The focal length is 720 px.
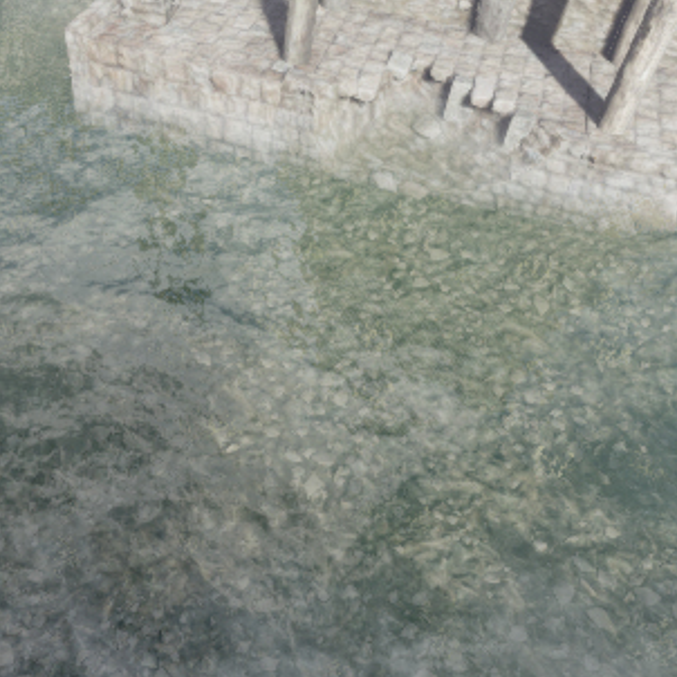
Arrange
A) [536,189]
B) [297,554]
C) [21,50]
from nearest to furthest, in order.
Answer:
[297,554] < [536,189] < [21,50]

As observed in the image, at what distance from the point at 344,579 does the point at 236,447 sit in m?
1.88

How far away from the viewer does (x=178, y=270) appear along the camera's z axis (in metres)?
9.83

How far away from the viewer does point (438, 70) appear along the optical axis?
37.1 ft

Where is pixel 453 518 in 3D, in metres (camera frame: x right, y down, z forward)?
(1.15, 1.90, 7.93)

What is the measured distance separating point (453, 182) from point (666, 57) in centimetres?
402

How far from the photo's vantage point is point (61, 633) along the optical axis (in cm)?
654

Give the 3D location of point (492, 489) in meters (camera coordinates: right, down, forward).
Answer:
(1.59, 1.64, 8.23)

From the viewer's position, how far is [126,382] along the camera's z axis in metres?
8.54

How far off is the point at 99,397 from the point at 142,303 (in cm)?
164

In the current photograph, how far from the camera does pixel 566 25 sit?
1206cm

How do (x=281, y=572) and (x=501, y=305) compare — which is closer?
(x=281, y=572)

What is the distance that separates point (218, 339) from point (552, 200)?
5401 millimetres

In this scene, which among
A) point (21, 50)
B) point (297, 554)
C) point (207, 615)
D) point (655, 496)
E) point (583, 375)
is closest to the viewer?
point (207, 615)

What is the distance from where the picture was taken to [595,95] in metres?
11.4

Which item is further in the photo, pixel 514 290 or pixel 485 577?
pixel 514 290

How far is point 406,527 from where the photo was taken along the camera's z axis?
25.6ft

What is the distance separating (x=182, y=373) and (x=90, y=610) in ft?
9.98

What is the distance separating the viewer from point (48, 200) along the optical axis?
10596mm

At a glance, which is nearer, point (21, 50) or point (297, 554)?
point (297, 554)

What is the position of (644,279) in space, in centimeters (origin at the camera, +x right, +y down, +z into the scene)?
(407, -83, 1059)

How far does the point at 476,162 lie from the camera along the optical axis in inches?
446

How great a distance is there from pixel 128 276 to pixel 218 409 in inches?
102
